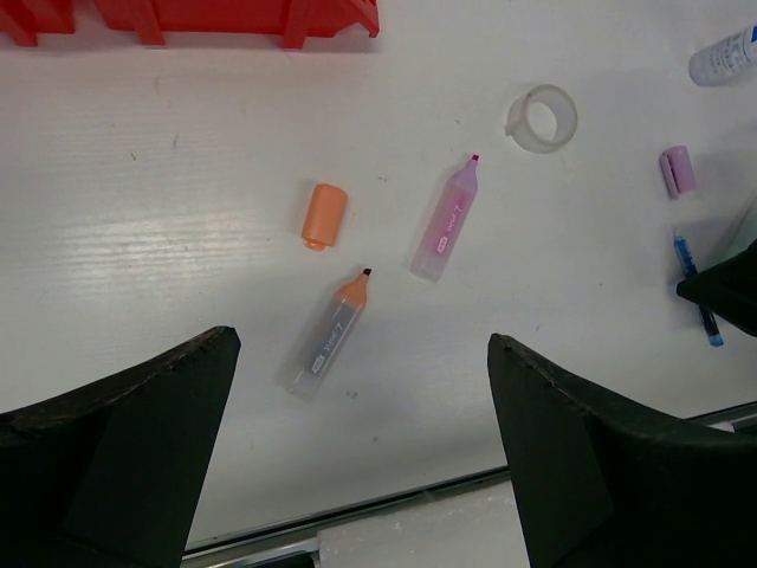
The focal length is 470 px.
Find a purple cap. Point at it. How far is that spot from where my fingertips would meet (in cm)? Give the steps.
Where the fingertips would meet: pixel (359, 340), depth: about 14.9 cm
Purple cap: pixel (674, 160), depth: about 40.0 cm
Ahead = object depth - fingertip depth = 40.0 - 14.9 = 25.1 cm
Right of the fingertips: about 26.4 cm
Down from the fingertips: about -12.8 cm
Total distance = sqrt(ahead^2 + right^2 + down^2) = sqrt(25.1^2 + 26.4^2 + (-12.8)^2) = 38.6 cm
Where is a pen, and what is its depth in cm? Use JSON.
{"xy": [679, 243], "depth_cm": 41.9}
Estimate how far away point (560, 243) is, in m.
0.388
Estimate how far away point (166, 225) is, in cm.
30.4
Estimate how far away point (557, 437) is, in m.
0.092
